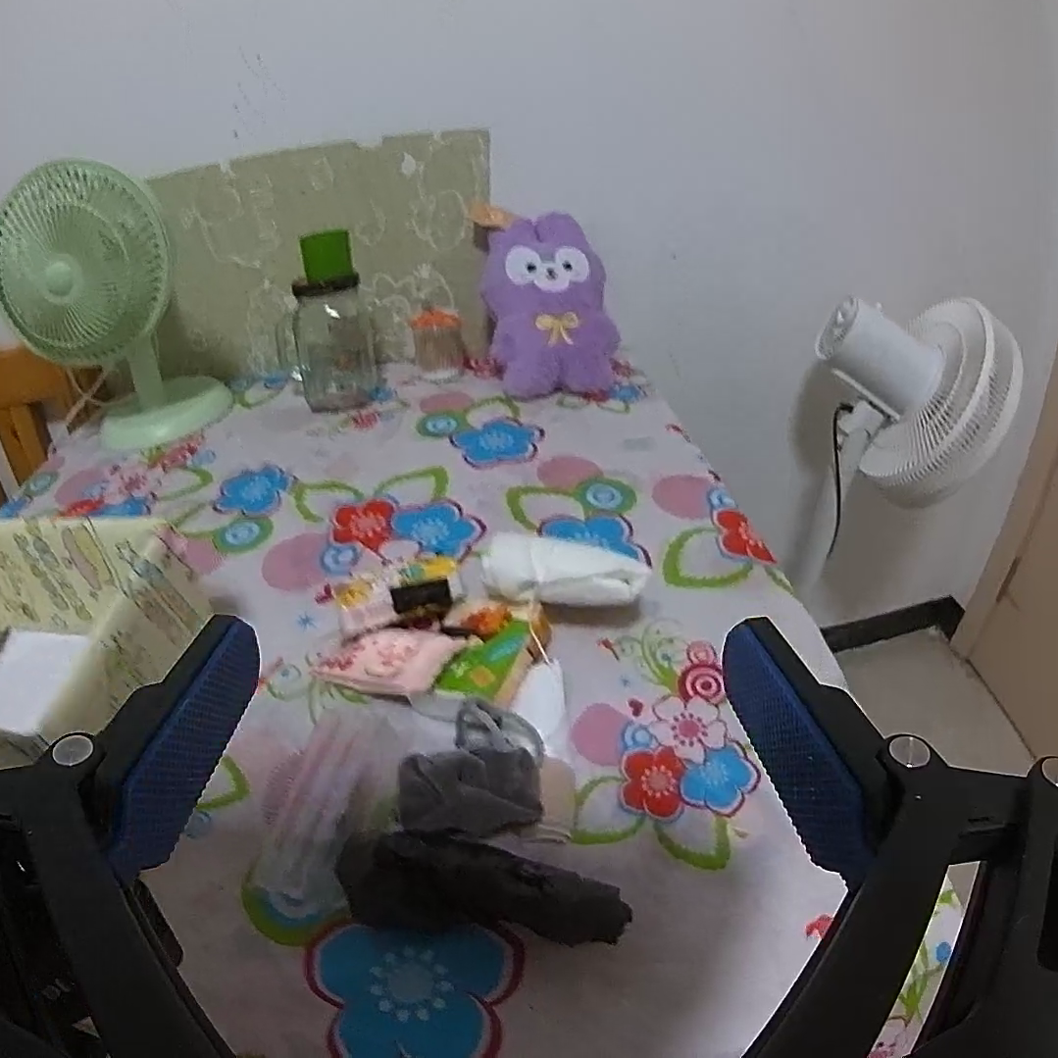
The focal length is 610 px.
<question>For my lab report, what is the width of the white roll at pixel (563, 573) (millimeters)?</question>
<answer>33</answer>
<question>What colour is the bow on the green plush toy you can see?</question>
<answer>The plush toy is purple; its bow is yellow.</answer>
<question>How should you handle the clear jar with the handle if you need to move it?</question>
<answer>Grip it gently but firmly around the body and keep it upright, as it may be breakable.</answer>
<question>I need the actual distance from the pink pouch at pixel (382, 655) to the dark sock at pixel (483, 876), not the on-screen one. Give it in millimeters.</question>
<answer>141</answer>
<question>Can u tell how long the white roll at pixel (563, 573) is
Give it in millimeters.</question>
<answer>84</answer>
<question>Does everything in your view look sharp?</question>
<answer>No, the picture is rather soft, and some of the items on the table look blurred.</answer>
